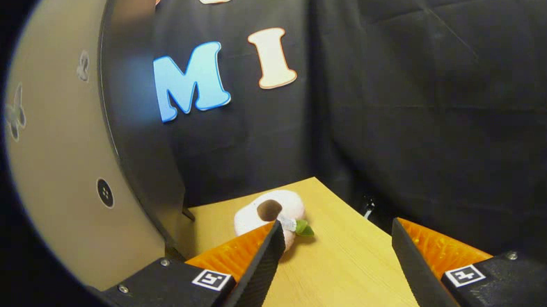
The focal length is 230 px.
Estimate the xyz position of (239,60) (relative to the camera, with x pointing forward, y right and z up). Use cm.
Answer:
(84.8, -16.1, 42.5)

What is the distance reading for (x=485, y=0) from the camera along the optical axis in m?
0.250

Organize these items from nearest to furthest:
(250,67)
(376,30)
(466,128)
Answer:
(466,128), (376,30), (250,67)

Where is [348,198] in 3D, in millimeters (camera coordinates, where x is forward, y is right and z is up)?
(1028, 354, -258)

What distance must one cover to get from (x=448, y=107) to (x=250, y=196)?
2.444ft

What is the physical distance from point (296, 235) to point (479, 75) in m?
0.723

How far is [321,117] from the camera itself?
38.01 inches

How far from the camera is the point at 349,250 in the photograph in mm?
437

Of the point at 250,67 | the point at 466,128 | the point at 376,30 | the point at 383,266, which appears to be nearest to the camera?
the point at 383,266

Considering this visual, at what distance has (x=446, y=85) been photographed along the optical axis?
1.618 ft

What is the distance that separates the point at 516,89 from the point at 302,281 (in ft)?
2.509

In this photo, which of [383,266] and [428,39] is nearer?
[383,266]

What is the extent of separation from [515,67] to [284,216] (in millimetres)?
764

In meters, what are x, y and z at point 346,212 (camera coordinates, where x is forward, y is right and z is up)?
(0.573, 0.191, -0.190)

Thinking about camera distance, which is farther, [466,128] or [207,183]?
[207,183]

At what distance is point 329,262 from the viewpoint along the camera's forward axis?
1.377 feet

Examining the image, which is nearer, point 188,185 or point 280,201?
point 280,201

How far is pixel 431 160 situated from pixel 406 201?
225 mm

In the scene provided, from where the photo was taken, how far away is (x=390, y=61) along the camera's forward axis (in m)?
0.642

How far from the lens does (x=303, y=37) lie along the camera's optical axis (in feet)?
2.896

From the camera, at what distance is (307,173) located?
94.8 centimetres

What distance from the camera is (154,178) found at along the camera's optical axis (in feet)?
1.335

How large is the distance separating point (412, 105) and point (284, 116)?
502 mm
